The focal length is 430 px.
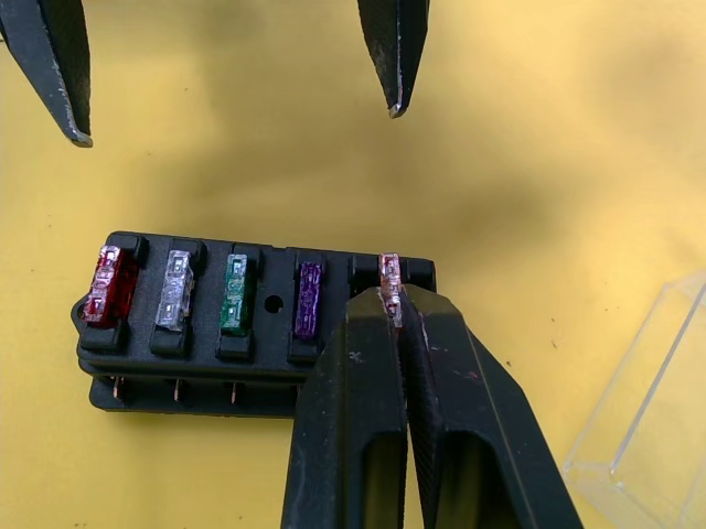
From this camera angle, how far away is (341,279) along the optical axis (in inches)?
4.86

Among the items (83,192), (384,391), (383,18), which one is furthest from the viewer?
(83,192)

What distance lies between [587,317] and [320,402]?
140 mm

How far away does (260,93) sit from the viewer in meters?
0.18

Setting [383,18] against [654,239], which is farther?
[654,239]

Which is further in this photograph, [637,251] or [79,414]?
[637,251]

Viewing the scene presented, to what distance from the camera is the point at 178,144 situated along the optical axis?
164 millimetres

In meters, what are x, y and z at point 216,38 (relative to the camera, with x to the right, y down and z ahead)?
(-0.059, -0.096, 0.187)

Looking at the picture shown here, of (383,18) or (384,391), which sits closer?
(384,391)

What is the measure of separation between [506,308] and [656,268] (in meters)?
0.08

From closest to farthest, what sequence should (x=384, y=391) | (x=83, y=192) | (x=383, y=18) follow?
(x=384, y=391) → (x=383, y=18) → (x=83, y=192)

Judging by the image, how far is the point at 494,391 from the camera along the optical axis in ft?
0.21

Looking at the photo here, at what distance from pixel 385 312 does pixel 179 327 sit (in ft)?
0.18

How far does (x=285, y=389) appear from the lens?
0.404 feet

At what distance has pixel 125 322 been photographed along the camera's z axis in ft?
0.36

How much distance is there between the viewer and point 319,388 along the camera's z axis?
6.5cm

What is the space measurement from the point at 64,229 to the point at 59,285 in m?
0.02

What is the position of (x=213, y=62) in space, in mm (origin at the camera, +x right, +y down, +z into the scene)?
(-59, -83, 182)

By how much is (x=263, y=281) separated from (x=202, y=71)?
4.33 inches

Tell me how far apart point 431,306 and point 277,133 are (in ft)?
0.39

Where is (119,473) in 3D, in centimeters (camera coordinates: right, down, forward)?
(-6.4, 6.0, 11.8)

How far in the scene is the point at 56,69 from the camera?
9.1cm

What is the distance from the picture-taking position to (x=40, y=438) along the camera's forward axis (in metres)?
0.12
